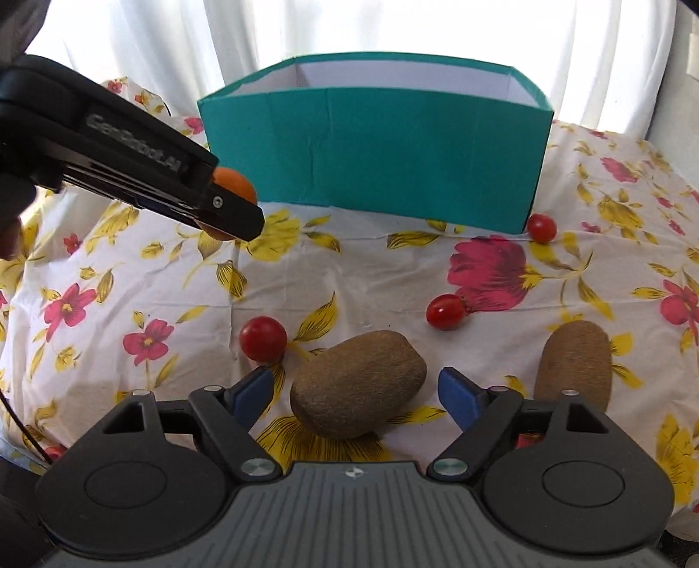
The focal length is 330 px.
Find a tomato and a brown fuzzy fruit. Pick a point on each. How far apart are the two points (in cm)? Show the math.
Tomato: at (263, 336), depth ≈ 17.2 cm
Brown fuzzy fruit: at (355, 385), depth ≈ 12.2 cm
Difference across the image ≈ 5.1 cm
Depth difference = 17.2 - 12.2 = 5.0 cm
Total distance = √(difference across the image² + depth difference²) = √(5.1² + 5.0²) = 7.1 cm
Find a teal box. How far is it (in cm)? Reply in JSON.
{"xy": [411, 135], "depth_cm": 20.6}
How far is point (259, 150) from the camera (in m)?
0.248
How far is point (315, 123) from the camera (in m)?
0.217
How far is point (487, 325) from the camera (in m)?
0.189
